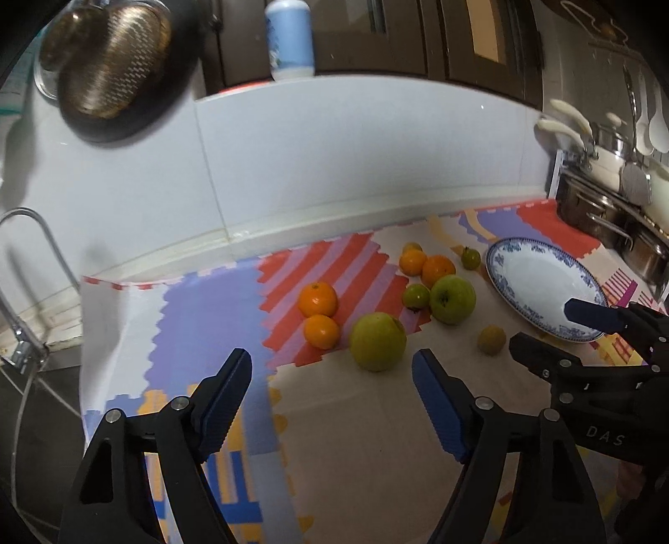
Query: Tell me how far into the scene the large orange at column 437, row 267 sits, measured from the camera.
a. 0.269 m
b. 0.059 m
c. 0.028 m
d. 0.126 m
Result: a.
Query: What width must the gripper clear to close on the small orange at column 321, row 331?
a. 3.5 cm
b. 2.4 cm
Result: a.
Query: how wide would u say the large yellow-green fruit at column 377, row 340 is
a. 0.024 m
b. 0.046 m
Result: b.
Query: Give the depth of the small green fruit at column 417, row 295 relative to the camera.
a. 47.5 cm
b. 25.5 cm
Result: b.
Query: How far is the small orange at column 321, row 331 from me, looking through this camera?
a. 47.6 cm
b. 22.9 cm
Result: b.
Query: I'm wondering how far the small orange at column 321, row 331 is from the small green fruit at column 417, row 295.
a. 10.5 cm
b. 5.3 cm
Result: a.
